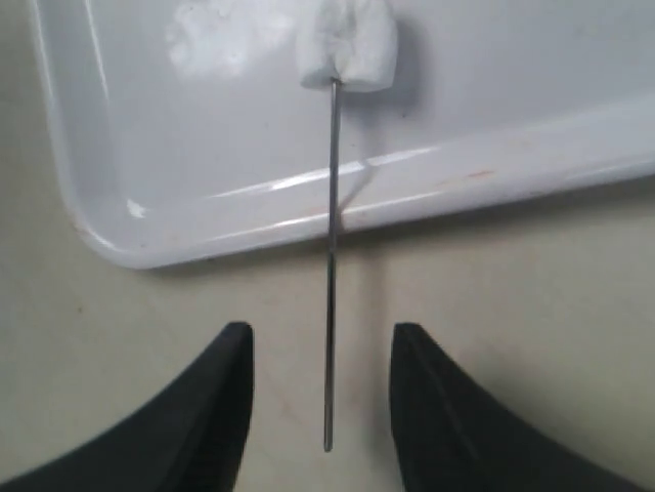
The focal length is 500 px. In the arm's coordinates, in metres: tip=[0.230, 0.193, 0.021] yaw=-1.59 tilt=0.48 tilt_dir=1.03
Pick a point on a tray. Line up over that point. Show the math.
Tray: at (93, 154)
Spot straight below the gripper: (368, 319)
Offset right in the image ≈ -0.102 m
Offset up in the image ≈ 0.047 m
Image right, in the arm's axes = (cos(yaw), sin(yaw)) = (cos(-1.59), sin(-1.59)) = (-0.019, -1.000)
Image up, in the arm's axes = (-sin(yaw), cos(yaw)) = (1.000, -0.019)
Move = offset right × image right + offset up × image up = -0.102 × (-0.019, -1.000) + 0.047 × (1.000, -0.019) = (0.049, 0.101) m
New position = tip + move = (0.230, 0.193) + (0.049, 0.101) = (0.279, 0.294) m
Distance to move = √(0.049² + 0.101²) = 0.112 m
Lined up before the move (within 0.02 m)? 0.112 ≥ 0.02, so no
